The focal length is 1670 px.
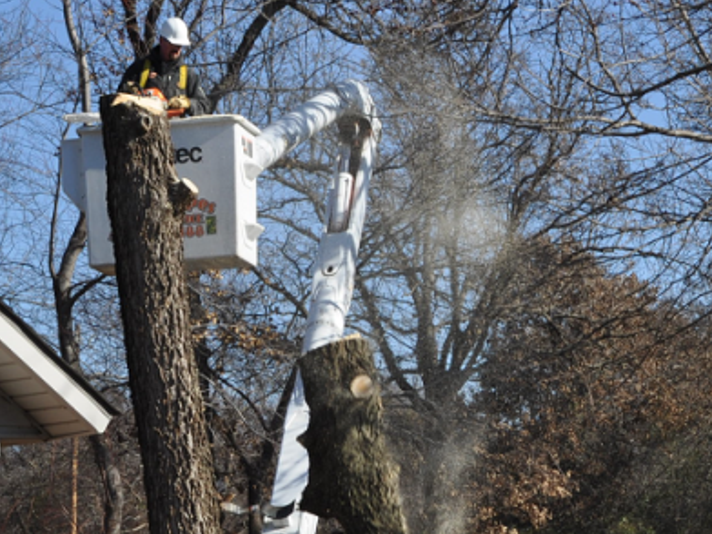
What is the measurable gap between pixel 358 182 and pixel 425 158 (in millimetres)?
672

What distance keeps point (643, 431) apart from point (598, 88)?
88.0 ft

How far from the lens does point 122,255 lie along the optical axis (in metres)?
12.7

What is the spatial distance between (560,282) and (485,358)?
6.82 metres

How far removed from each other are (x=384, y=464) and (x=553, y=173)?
410 cm

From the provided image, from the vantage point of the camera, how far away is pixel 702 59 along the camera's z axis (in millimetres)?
10529

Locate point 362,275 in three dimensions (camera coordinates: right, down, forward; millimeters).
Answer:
(93, 114, 22501)

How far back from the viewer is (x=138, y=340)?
42.0 ft

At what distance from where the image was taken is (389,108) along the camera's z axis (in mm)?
14427

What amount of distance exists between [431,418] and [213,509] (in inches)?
470

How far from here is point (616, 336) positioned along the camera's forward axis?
583 inches

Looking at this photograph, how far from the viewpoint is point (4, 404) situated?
9328 mm

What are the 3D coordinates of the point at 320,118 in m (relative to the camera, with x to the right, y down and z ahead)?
(-0.29, -1.27, 14.62)

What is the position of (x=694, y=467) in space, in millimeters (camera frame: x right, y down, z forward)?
(7831, 4636, 37984)

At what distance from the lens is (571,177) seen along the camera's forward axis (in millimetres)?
11822

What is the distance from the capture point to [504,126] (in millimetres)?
11656

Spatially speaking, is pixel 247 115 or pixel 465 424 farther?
pixel 465 424

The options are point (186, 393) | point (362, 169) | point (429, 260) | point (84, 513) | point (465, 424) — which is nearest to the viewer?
point (186, 393)

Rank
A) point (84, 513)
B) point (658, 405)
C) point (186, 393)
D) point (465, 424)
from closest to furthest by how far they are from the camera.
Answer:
point (186, 393)
point (465, 424)
point (658, 405)
point (84, 513)

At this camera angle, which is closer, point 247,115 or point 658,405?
point 247,115

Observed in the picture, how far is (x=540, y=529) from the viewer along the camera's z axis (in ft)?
116

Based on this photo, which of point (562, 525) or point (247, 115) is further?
point (562, 525)

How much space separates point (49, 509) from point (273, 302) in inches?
960
